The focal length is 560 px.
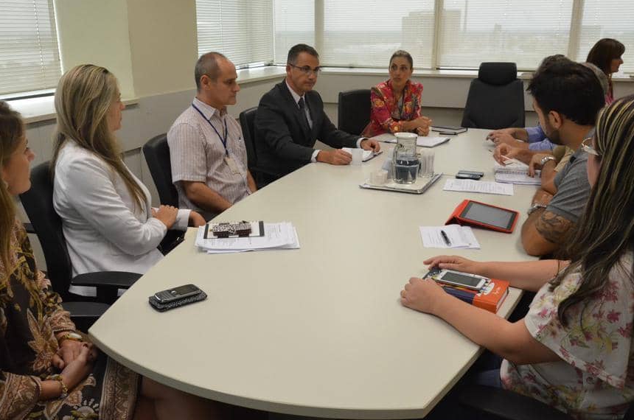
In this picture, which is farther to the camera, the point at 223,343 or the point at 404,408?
the point at 223,343

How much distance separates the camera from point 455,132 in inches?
166

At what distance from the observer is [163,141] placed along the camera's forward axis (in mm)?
2664

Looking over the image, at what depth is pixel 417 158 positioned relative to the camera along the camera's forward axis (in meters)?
2.72

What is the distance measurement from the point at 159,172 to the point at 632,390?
2070mm

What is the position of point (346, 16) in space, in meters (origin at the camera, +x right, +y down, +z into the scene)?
(0.33, -2.12, 6.07)

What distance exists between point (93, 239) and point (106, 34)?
2.17 m

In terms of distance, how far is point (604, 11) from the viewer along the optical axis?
5309 millimetres

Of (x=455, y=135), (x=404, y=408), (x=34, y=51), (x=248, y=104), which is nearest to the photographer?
(x=404, y=408)

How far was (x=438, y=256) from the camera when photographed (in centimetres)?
181

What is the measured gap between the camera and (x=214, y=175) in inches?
112

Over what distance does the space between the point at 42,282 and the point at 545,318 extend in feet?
4.40

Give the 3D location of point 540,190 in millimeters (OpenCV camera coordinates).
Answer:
(1030, -91, 2588)

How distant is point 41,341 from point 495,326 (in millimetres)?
1123

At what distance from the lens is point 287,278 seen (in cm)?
166

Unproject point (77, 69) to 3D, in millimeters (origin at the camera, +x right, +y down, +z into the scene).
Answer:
(-870, -511, 1997)

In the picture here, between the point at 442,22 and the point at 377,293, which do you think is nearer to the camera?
the point at 377,293

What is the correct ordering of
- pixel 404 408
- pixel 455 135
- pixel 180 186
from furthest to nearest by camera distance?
pixel 455 135 → pixel 180 186 → pixel 404 408

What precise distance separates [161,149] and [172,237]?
0.49 meters

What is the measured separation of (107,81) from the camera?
202cm

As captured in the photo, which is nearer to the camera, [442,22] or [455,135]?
[455,135]

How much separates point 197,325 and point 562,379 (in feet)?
2.81

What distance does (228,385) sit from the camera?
3.79ft
